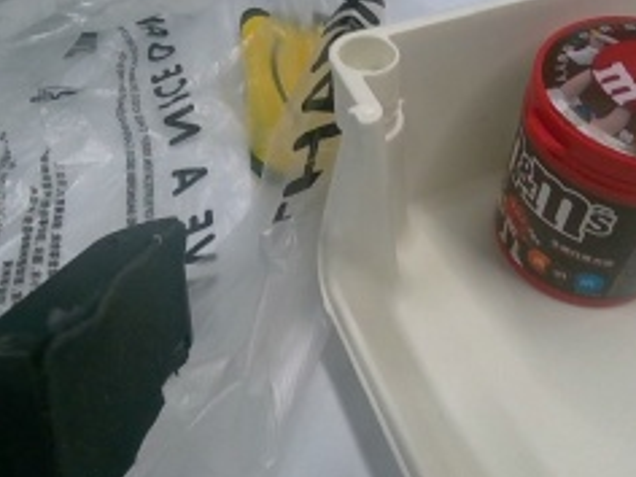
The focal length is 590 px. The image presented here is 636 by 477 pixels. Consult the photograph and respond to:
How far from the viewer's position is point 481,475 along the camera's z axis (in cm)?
16.8

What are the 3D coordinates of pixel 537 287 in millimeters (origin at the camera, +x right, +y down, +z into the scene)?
(77, 17, 197)

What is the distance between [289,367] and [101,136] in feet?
0.459

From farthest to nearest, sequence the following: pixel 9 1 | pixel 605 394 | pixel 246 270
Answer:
pixel 9 1 → pixel 246 270 → pixel 605 394

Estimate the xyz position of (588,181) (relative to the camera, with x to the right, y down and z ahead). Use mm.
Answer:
(73, -15, 149)

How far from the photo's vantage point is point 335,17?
231 millimetres

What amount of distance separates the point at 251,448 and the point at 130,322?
0.283 feet

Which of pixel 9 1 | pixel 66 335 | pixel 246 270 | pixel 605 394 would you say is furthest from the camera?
pixel 9 1

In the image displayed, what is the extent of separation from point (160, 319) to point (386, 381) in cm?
9.3

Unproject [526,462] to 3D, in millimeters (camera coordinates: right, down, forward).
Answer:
(62, 66, 169)

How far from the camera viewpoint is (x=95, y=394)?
2.83 inches

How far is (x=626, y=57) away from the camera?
155 millimetres

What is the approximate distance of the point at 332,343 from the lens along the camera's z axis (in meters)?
0.194

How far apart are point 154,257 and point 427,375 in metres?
0.124

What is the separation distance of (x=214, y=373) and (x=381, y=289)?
0.058m

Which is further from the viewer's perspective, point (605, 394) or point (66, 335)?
point (605, 394)

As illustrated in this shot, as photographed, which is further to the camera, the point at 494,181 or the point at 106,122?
the point at 106,122

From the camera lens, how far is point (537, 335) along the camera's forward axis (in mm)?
190

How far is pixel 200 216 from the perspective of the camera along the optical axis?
229mm

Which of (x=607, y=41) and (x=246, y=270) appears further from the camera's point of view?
(x=246, y=270)

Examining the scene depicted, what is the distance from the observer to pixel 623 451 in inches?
6.61

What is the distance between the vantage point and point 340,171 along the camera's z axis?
0.511ft
